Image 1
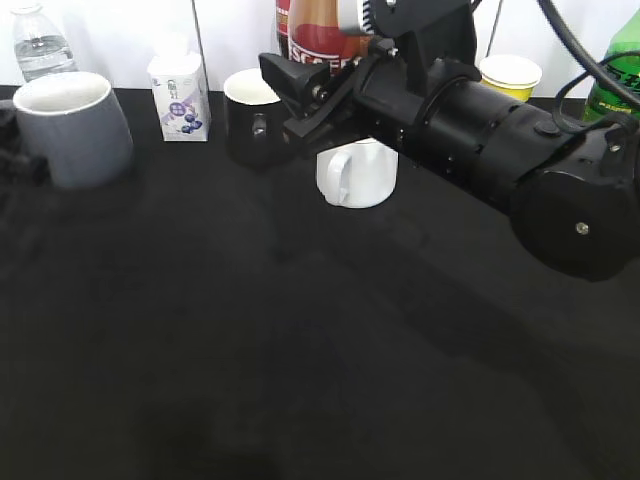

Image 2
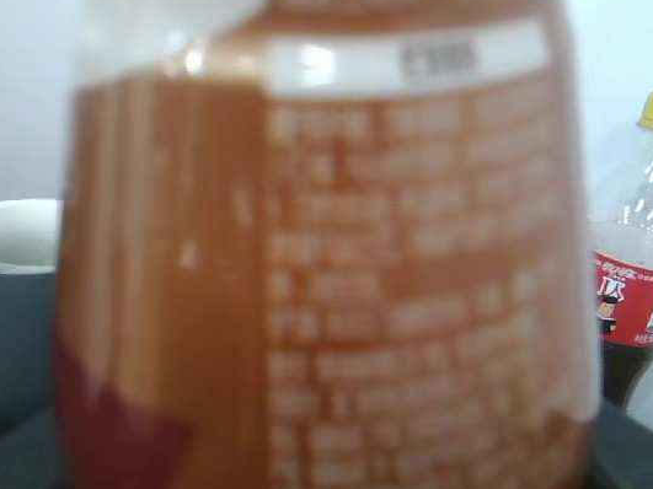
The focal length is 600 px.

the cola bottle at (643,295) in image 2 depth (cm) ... 31.1
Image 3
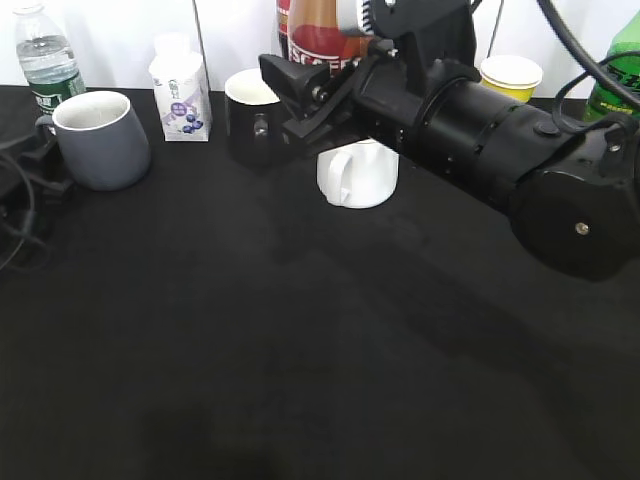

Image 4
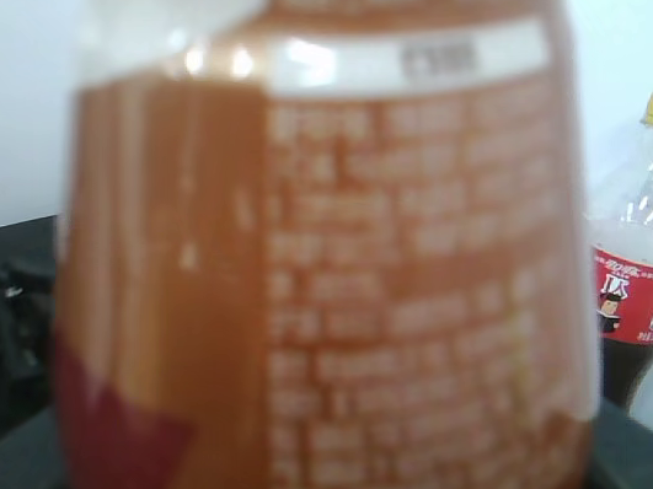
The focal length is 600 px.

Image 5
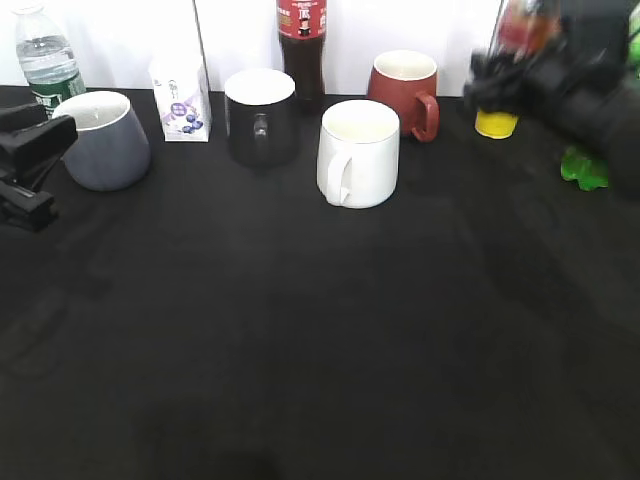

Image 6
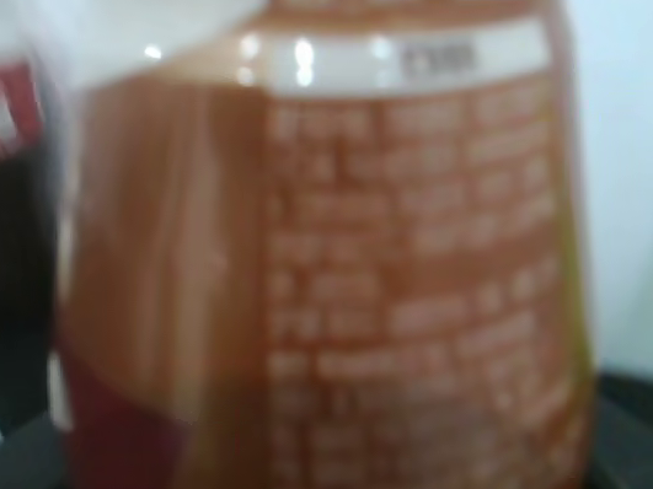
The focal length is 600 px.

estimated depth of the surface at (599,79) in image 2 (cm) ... 34.8
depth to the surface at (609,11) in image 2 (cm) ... 33.5
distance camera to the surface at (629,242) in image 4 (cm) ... 31.4
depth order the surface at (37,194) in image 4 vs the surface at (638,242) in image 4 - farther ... surface at (37,194) in image 4
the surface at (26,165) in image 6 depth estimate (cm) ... 29.3
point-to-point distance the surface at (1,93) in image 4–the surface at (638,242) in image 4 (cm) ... 48.8
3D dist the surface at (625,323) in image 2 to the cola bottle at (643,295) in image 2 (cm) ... 1.7
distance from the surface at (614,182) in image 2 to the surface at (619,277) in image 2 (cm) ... 5.7
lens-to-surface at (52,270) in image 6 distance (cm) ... 33.0
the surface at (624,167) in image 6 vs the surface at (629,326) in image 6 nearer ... surface at (624,167) in image 6
